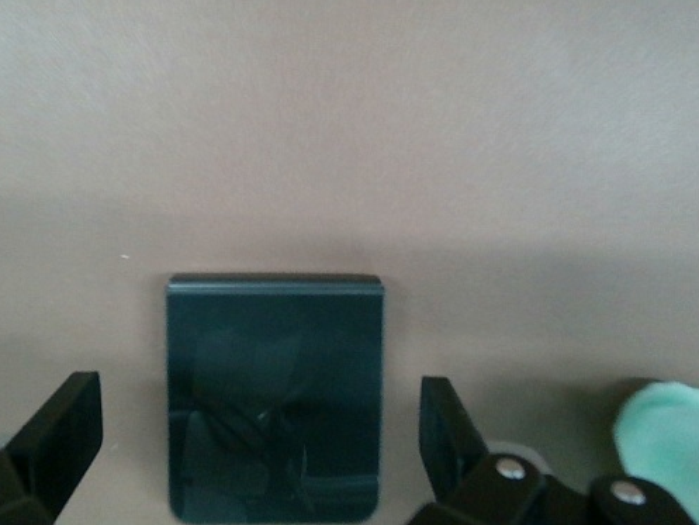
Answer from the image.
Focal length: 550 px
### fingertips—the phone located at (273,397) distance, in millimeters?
The phone located at (273,397) sits 24 mm from the gripper's fingertips.

